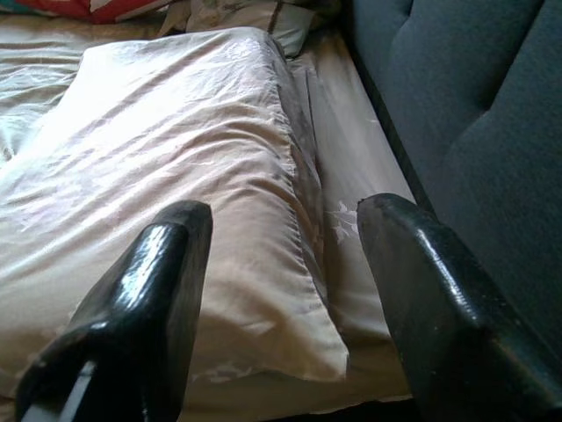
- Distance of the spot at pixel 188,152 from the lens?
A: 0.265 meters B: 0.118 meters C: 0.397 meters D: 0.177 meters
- C
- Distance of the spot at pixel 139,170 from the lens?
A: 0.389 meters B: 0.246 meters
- A
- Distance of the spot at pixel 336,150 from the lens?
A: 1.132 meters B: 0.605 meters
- B
